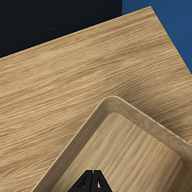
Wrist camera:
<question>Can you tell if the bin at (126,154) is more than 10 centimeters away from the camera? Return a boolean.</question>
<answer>true</answer>
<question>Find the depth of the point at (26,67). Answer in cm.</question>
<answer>Roughly 39.3 centimeters.</answer>
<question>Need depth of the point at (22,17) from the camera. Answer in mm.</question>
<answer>I'd estimate 572 millimeters.</answer>
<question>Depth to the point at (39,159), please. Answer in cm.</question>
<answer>Approximately 32.5 centimeters.</answer>
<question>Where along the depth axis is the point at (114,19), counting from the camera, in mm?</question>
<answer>Close to 406 millimeters.</answer>
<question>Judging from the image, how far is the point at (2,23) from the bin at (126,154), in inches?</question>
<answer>Around 20.8 inches, point to point.</answer>
